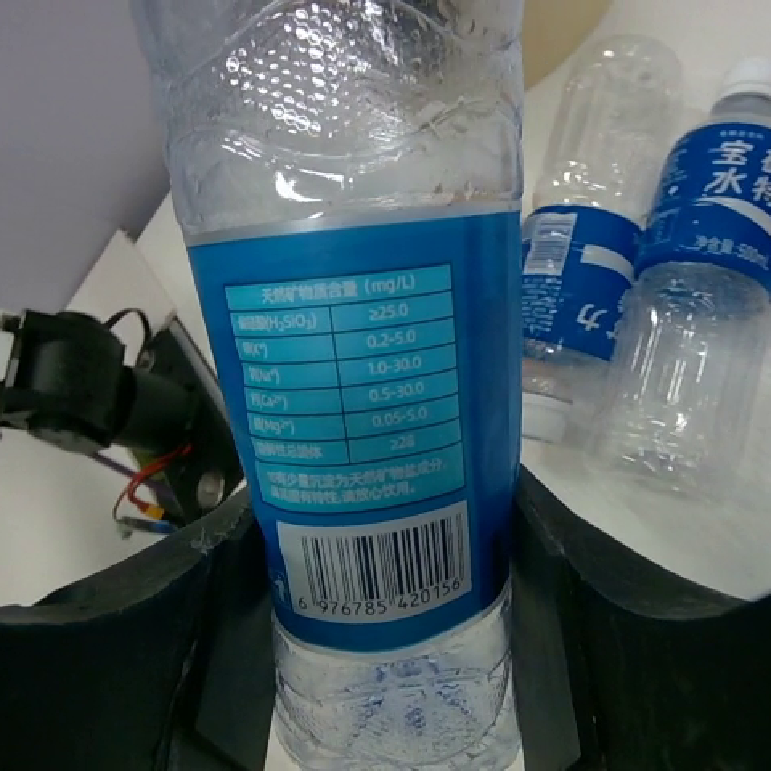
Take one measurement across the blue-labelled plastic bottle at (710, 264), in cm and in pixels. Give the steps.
True size ≈ 20.1 cm
Opposite edges: (659, 484), (758, 59)
Size in pixels = sqrt((758 - 659)^2 + (484 - 59)^2) = 436 px
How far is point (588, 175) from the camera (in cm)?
31.0
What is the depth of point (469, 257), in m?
0.088
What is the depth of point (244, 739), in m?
0.094
